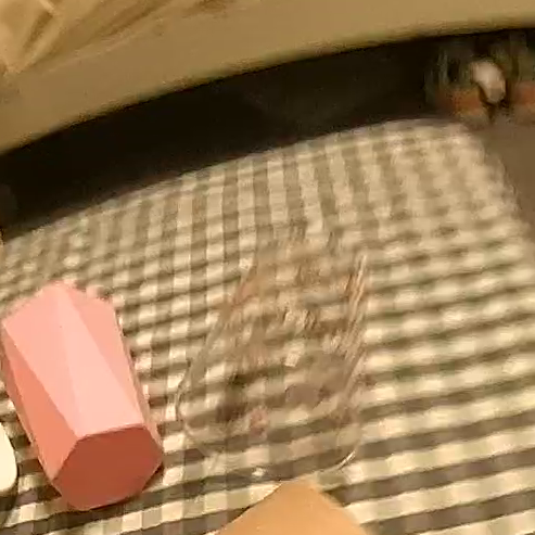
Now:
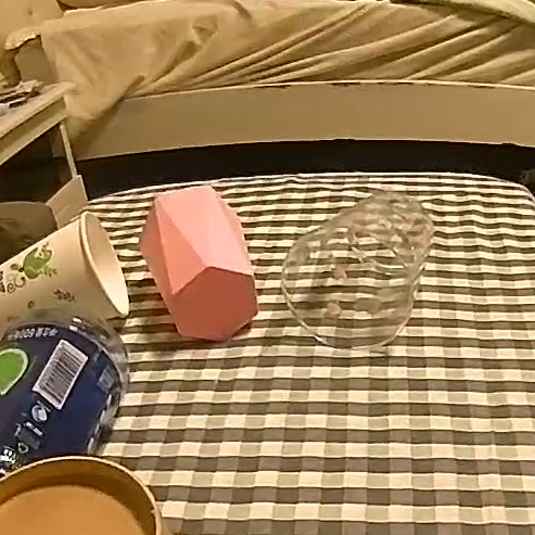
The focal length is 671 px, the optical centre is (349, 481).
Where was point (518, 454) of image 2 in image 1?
out of view
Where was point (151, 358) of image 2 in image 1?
out of view
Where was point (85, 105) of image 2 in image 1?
out of view
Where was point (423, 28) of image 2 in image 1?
out of view
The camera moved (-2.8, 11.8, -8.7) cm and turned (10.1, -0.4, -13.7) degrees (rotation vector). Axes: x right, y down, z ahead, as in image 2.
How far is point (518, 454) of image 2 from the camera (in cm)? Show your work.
Same point in image 1: out of view, so can't triangulate
Depth by eye ~ 30.9 cm
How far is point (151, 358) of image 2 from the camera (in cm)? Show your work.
Same point in image 1: out of view, so can't triangulate
Depth by eye ~ 37.2 cm
